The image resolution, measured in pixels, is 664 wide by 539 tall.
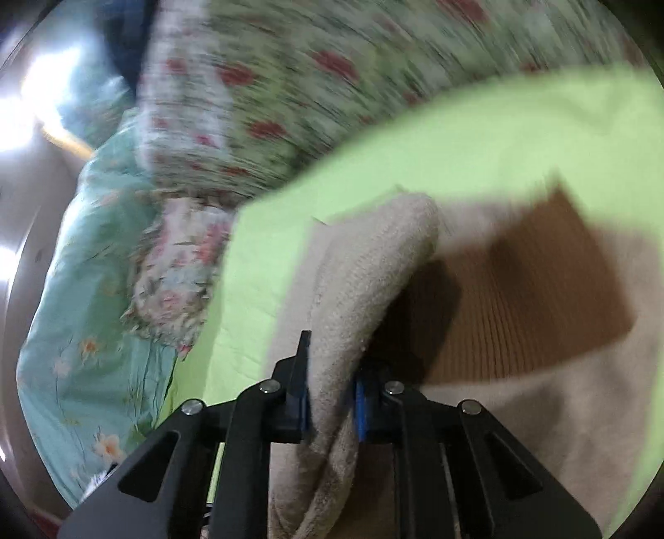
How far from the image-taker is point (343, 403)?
80mm

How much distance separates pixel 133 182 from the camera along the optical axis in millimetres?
503

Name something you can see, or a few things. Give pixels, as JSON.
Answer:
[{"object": "sweater", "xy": [365, 282]}, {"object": "teal floral cover", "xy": [91, 299]}, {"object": "brown ribbed band", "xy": [539, 299]}]

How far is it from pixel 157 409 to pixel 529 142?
91.2 cm

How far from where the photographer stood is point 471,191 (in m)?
0.166

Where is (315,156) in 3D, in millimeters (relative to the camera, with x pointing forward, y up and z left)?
(356, 178, 23)

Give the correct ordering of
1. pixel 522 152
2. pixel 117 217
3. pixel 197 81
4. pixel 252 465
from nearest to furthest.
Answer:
pixel 252 465 < pixel 522 152 < pixel 197 81 < pixel 117 217

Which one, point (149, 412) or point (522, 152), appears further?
point (149, 412)

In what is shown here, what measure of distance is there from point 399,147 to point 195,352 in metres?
0.607

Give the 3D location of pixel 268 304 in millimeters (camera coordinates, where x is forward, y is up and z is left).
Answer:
(341, -43, 85)

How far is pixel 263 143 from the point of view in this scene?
328 millimetres

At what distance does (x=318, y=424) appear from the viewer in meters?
0.074

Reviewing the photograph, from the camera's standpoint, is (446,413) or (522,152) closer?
(446,413)

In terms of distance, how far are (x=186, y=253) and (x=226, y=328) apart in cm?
22.9

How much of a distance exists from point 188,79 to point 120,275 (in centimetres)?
53.0

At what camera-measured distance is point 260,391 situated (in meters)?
0.075

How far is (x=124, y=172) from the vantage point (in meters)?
0.503

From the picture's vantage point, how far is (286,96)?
9.91 inches
